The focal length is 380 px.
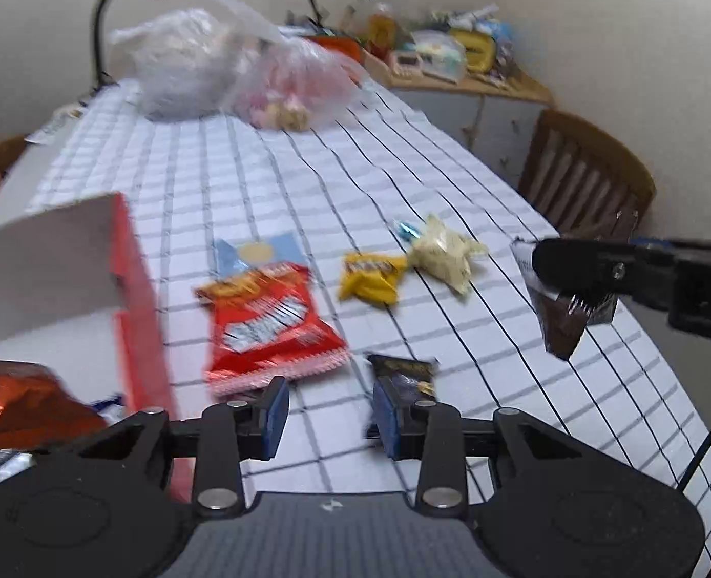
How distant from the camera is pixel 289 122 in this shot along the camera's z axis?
22.26 inches

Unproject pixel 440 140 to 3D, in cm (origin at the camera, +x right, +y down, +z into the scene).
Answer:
(15.0, -25.8, 62.2)

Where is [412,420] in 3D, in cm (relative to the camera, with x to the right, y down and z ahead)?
(1.5, 3.5, 9.7)

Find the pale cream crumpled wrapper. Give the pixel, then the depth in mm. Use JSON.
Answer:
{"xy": [445, 254], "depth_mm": 333}

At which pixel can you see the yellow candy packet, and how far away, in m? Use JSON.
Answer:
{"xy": [370, 280], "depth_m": 0.320}

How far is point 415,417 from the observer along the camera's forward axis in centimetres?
9.8

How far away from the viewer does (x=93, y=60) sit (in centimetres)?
60.5

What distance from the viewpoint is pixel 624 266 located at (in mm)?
104

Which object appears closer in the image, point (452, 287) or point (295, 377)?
point (295, 377)

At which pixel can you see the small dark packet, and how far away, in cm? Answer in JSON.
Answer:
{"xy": [403, 372], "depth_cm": 27.2}

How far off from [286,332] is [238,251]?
11.0 cm

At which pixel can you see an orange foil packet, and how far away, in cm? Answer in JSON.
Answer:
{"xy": [27, 404], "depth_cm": 14.8}

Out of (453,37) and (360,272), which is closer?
(360,272)

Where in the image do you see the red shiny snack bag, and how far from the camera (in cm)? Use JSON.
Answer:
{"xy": [271, 329], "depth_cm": 26.4}

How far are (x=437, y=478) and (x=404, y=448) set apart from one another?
2.6 cm

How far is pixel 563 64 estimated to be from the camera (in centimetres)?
89.3

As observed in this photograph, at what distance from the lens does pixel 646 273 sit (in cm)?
9.8

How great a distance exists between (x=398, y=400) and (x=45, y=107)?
3.800 feet

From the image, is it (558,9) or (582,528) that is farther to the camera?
(558,9)

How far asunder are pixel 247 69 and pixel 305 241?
36.7 centimetres

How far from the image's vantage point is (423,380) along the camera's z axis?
0.894 ft

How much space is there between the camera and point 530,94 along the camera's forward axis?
0.970 meters
